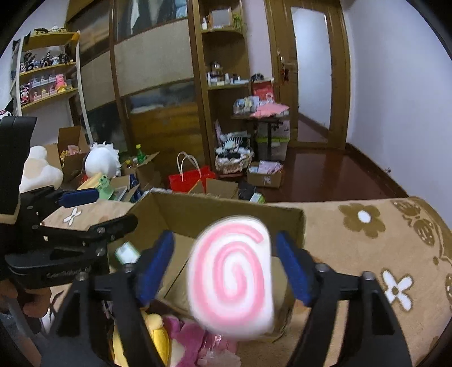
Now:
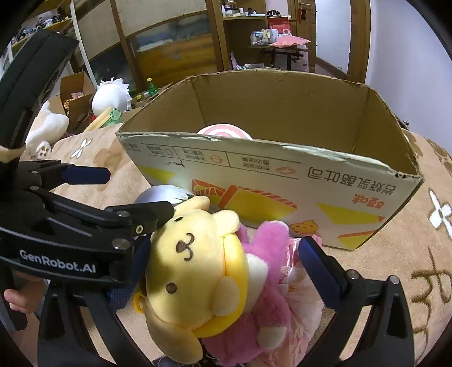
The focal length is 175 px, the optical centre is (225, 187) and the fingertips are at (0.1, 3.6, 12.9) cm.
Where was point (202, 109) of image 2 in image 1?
[166, 216]
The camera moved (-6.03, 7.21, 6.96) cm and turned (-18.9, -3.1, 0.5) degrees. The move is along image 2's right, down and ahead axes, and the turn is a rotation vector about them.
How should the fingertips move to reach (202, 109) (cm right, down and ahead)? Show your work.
Same point in image 1: (166, 216)
Lens distortion: too large to triangulate
Estimated depth ≈ 24.9 cm
Right of the camera ≈ -3.5 cm
Down from the camera ≈ -12.0 cm
From the fingertips = (right, down, depth) - fingertips = (-3.5, -12.0, 24.9) - (0.1, 3.6, 12.9) = (-3.6, -15.6, 12.0) cm
Between the fingers? no
